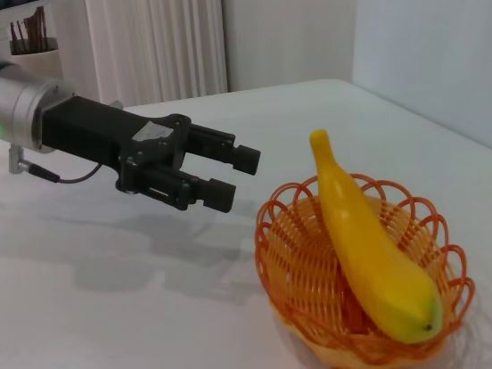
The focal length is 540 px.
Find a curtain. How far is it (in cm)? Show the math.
Position in the image: (155, 16)
Edge pixels: (88, 24), (221, 15)
Size in pixels = sqrt((221 - 88)^2 + (24 - 15)^2) = 133 px
Physical size ≈ 43.7 cm
Distance from the camera = focal length * physical size / size in pixels = 540 * 43.7 / 133 = 177.4 cm
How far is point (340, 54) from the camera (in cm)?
121.3
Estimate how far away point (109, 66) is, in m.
1.720
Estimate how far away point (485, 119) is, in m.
0.598
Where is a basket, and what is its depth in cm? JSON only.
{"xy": [306, 280], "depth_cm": 35.5}
